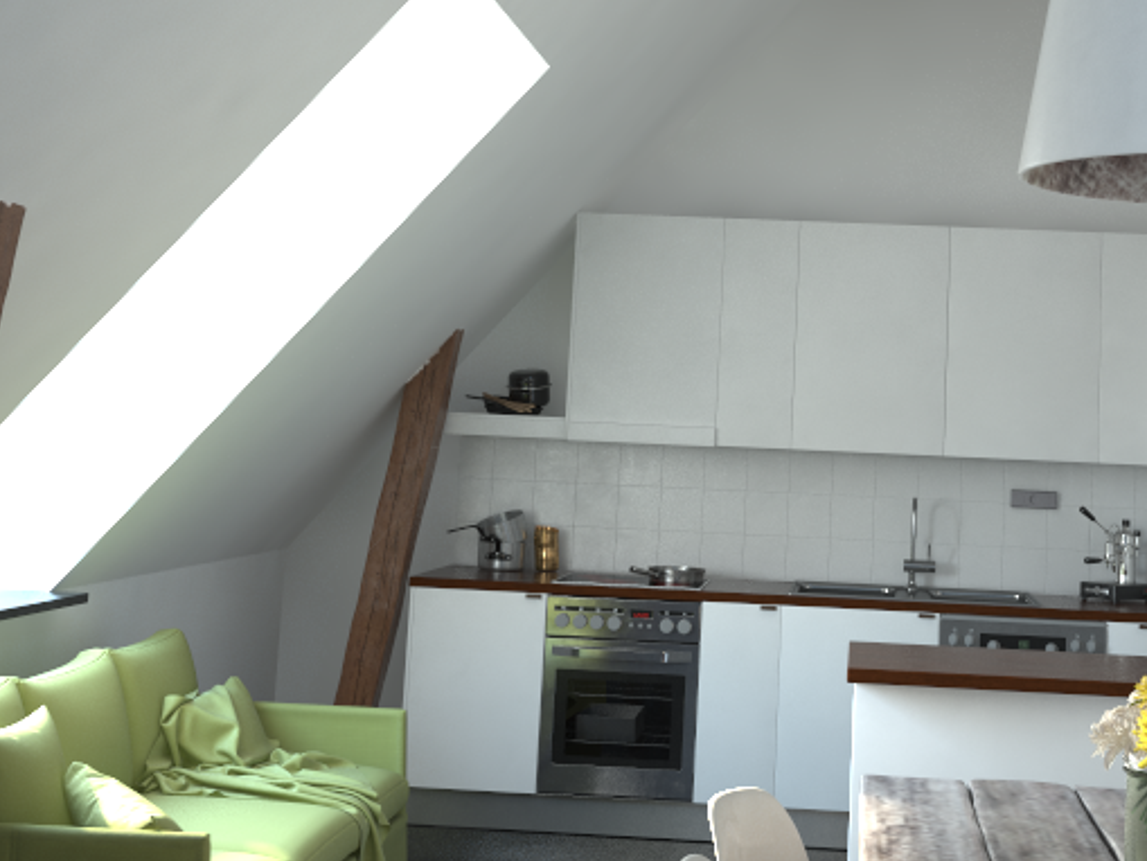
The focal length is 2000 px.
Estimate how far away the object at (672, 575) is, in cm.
793.4
